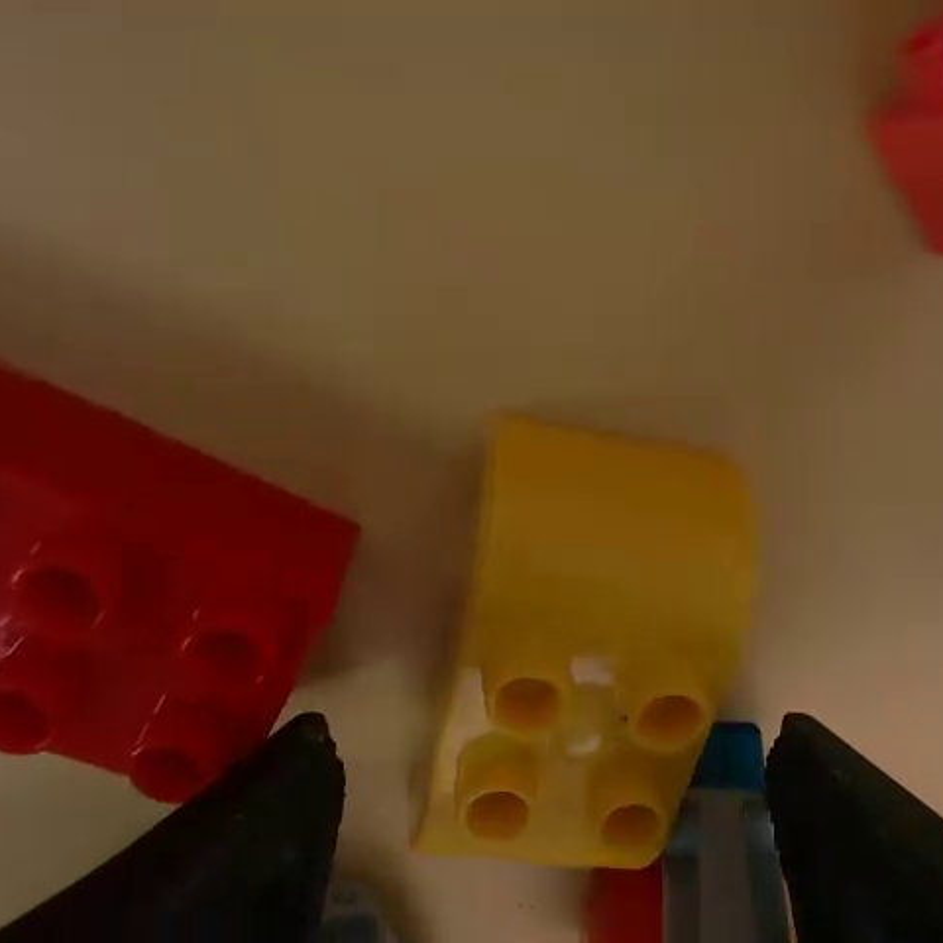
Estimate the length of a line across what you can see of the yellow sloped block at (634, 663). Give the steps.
Real size ≈ 3.1 cm
Endpoints: (460, 631), (731, 681)
Apparent size = √((731 - 460)² + (681 - 631)²) = 276 px
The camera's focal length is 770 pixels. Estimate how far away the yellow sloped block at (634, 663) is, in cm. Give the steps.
Depth = focal length · real size / apparent size = 770 · 3.1 / 276 = 8.6 cm
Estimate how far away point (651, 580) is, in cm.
8.4
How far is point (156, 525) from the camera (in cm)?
7.6
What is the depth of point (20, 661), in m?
0.078
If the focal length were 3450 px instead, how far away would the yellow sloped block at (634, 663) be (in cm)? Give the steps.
Depth = focal length · real size / apparent size = 3450 · 3.1 / 276 = 38.8 cm
